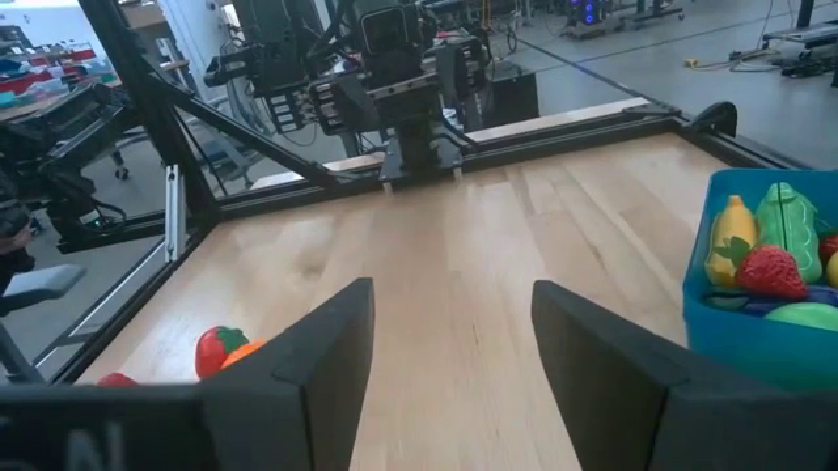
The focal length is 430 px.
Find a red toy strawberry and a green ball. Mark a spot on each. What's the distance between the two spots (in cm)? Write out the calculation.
Red toy strawberry: at (766, 266), depth ≈ 26.6 cm
Green ball: at (813, 314), depth ≈ 23.3 cm
Gap across the image ≈ 2.4 cm
Depth gap = 26.6 - 23.3 = 3.3 cm
Straight-line distance = sqrt(gap across the image^2 + depth gap^2) = sqrt(2.4^2 + 3.3^2) = 4.1 cm
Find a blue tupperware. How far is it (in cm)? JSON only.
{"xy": [781, 352], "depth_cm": 22.2}
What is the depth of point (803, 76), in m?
2.958
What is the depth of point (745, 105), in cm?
276.2
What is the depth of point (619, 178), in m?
0.526
